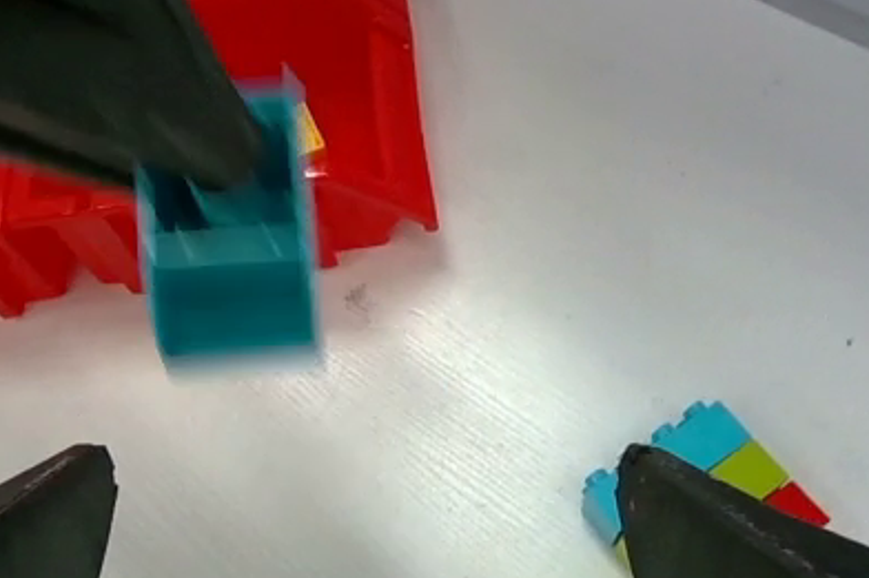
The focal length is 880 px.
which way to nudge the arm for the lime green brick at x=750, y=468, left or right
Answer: Right.
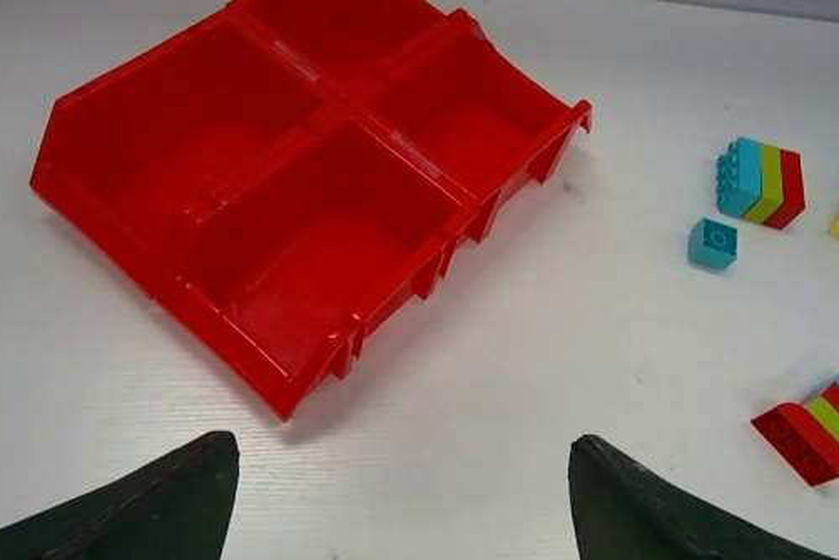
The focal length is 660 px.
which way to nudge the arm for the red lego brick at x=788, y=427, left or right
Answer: Right.
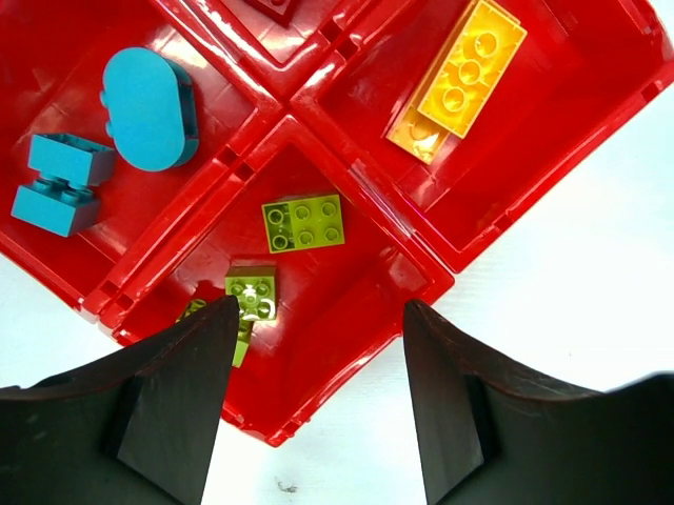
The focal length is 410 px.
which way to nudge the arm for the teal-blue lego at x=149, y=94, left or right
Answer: Left.
